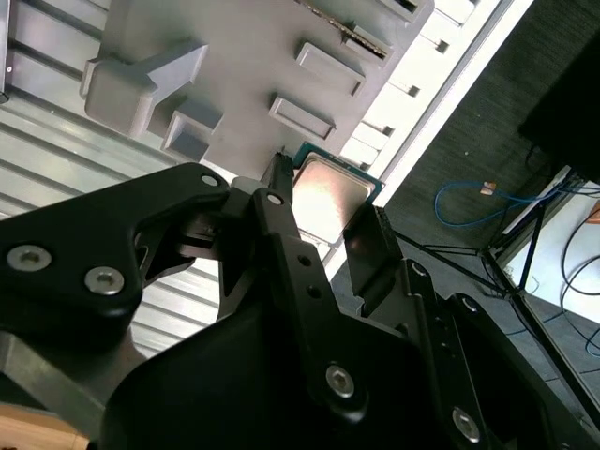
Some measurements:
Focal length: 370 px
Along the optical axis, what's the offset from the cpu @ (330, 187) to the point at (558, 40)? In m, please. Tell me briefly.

The point at (558, 40) is 0.895 meters farther back.

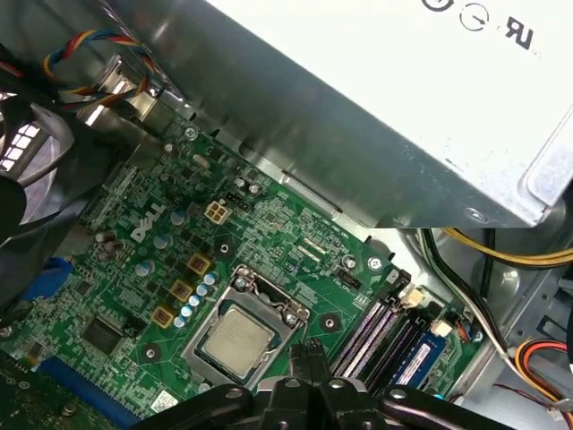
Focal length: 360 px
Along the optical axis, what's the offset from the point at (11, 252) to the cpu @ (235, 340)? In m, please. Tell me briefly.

The cpu @ (235, 340) is 0.051 meters farther back.

